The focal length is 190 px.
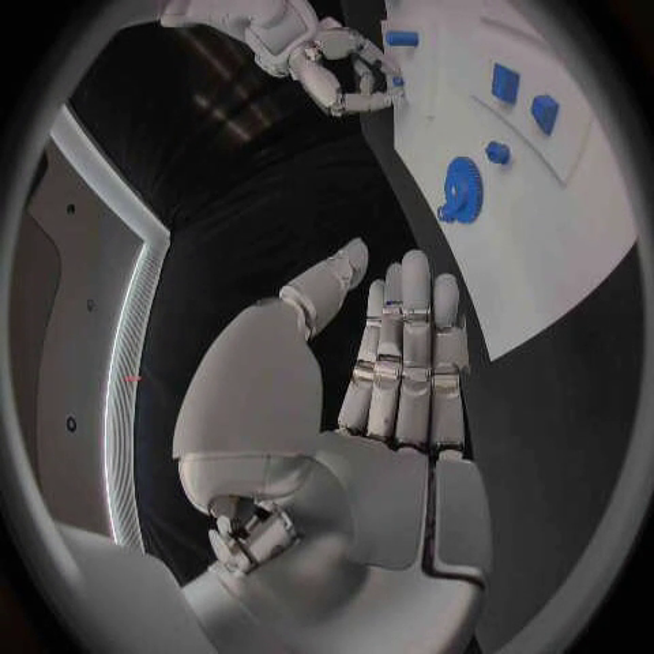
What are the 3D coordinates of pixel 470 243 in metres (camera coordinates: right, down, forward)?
(0.171, -0.082, 0.177)

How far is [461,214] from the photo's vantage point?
0.165 meters

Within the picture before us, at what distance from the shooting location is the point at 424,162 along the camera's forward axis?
9.02 inches

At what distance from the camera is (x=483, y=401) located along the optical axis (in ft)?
0.688

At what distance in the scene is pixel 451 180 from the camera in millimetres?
154

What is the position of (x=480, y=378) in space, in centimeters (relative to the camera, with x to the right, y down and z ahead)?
(22.2, 6.0, 21.5)

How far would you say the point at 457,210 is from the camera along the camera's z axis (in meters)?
0.163

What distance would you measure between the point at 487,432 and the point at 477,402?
1.66 inches

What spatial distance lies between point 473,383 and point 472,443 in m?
0.092

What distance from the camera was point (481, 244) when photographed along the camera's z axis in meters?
0.156

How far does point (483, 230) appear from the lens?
0.147 meters

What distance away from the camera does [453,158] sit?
157 mm

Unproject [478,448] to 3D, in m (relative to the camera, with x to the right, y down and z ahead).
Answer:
(0.242, 0.157, 0.216)

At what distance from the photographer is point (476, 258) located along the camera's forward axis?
0.173 metres
